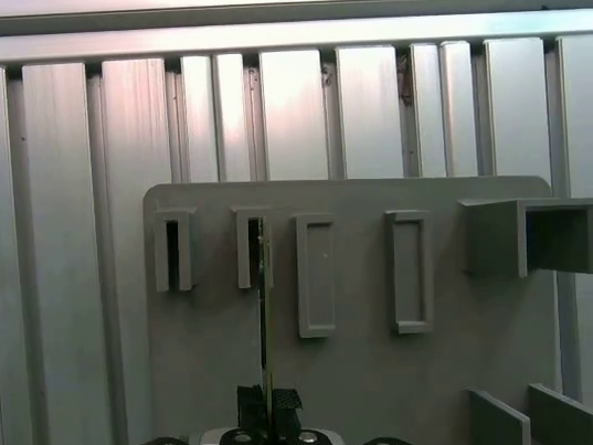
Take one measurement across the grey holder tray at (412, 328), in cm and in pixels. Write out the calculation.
Physical size ~ 20.5 cm
Edge pixels: (150, 333), (554, 333)
Size in pixels = 554 - 150 = 404 px
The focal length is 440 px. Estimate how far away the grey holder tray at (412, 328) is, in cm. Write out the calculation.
Distance = focal length * physical size / size in pixels = 440 * 20.5 / 404 = 22.3 cm
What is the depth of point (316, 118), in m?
0.223
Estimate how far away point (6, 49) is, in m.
0.216
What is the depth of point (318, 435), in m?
0.118
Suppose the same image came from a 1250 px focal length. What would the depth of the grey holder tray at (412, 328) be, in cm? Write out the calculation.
Distance = focal length * physical size / size in pixels = 1250 * 20.5 / 404 = 63.4 cm
